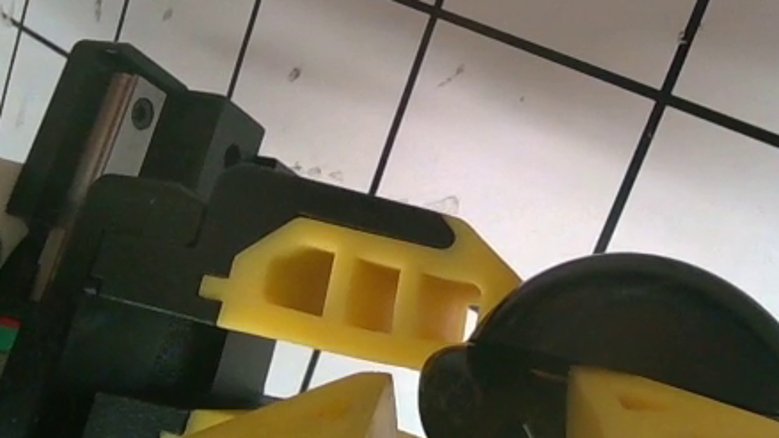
Is the separation between the black domed case at (652, 336) and the tool tip below 1.1 centimetres? Answer: nope
